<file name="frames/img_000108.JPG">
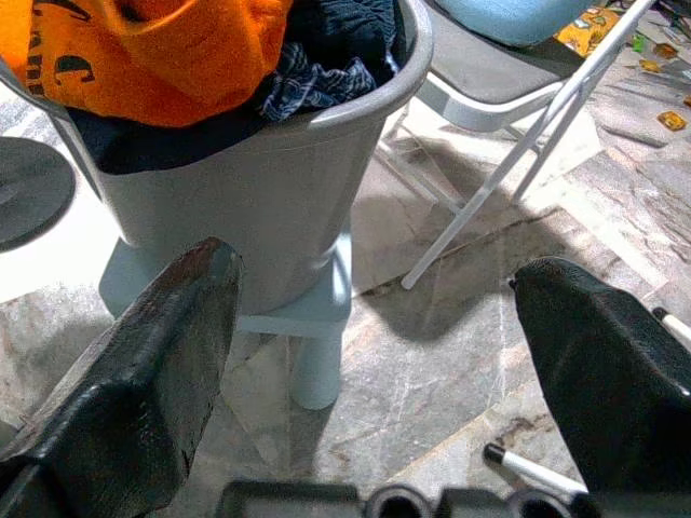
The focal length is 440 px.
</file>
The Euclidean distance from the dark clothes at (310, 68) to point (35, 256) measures 0.808 m.
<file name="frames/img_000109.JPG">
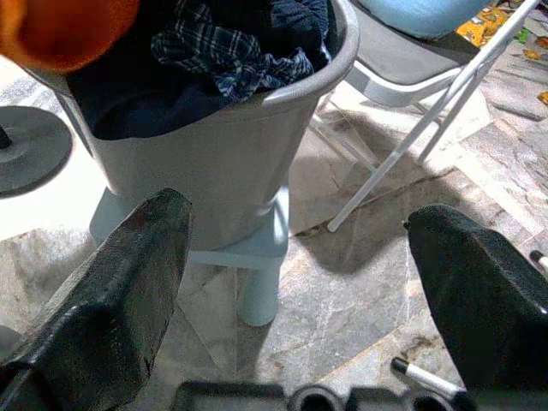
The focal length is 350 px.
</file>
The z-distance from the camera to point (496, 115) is 1.323 m.
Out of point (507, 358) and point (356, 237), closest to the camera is point (507, 358).
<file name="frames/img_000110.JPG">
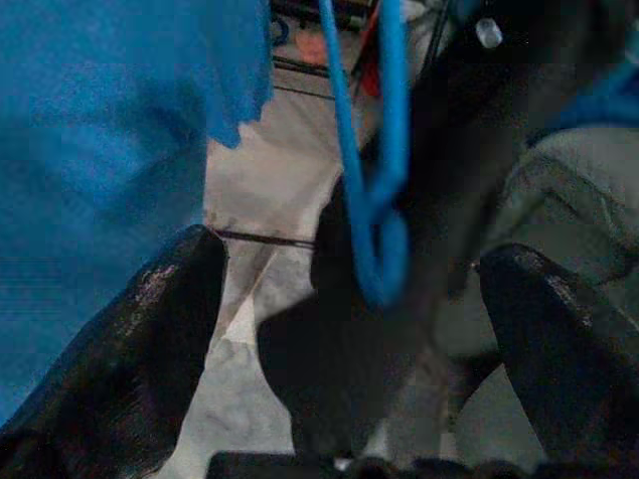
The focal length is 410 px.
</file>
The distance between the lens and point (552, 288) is 0.076 m.
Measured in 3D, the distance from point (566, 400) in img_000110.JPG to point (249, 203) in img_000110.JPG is 0.974 m.
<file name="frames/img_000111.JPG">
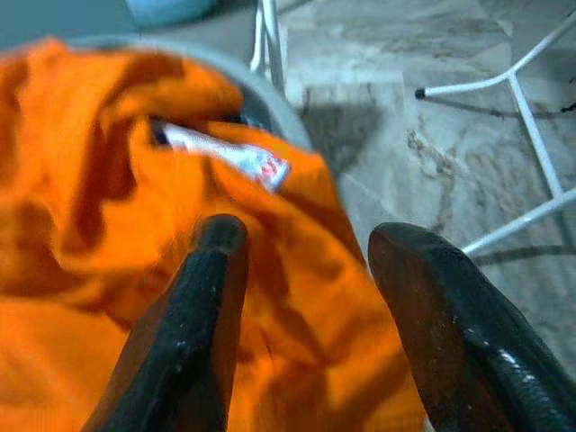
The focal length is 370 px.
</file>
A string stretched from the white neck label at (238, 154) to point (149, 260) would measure 0.053 m.
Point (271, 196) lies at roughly 0.130 m from the camera.
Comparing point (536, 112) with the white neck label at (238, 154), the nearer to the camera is the white neck label at (238, 154).
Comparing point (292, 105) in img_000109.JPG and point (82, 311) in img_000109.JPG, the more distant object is point (292, 105) in img_000109.JPG.
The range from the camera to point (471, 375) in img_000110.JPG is 0.857 m.
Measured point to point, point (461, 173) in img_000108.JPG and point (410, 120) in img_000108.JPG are 0.213 m apart.
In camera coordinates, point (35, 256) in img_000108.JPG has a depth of 0.820 m.
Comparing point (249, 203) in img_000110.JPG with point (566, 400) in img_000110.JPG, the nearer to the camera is point (566, 400) in img_000110.JPG.
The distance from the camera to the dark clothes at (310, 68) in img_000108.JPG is 0.249 m.
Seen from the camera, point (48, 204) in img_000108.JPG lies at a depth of 0.863 m.
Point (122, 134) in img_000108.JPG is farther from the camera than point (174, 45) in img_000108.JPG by 0.040 m.
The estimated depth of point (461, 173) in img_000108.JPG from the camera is 1.135 m.
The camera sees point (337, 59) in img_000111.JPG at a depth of 1.207 m.
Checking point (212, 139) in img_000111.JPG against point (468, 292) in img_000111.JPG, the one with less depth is point (468, 292) in img_000111.JPG.
